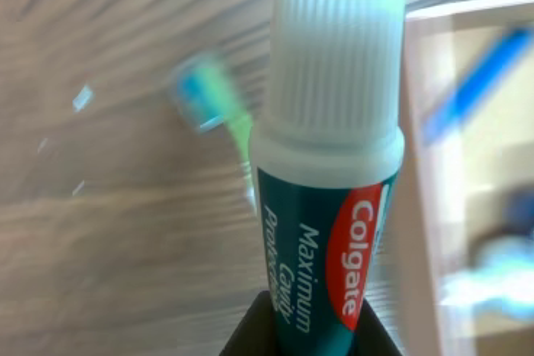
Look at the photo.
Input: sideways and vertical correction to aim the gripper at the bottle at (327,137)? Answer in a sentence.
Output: In the wrist camera view, aligning the jaws with the bottle takes a move of 0.1 in right and 1.9 in up.
